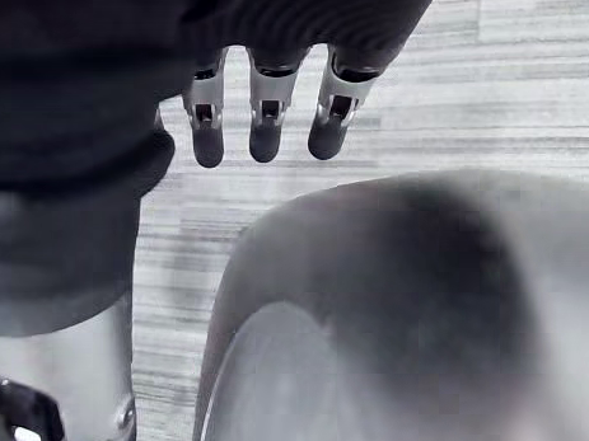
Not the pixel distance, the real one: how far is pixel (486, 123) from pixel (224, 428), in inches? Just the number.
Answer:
24.0
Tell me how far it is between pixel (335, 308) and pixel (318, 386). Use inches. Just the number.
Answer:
1.0
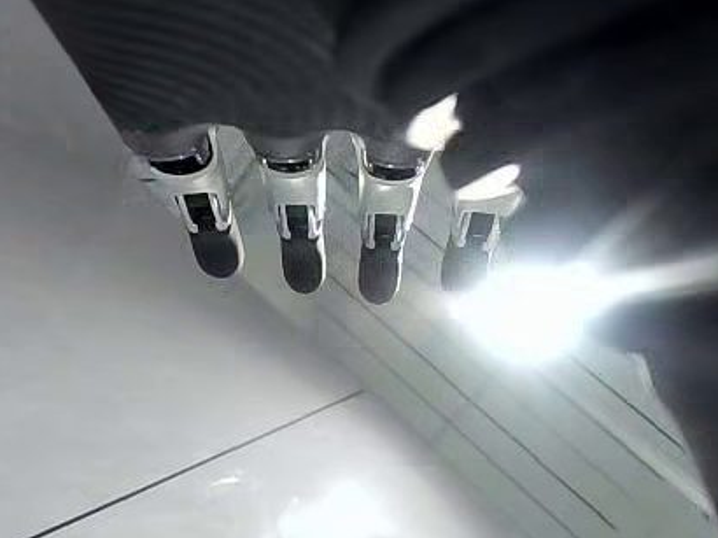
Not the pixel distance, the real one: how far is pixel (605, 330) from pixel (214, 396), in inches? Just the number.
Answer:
45.3
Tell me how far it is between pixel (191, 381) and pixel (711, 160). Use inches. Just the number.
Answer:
46.2
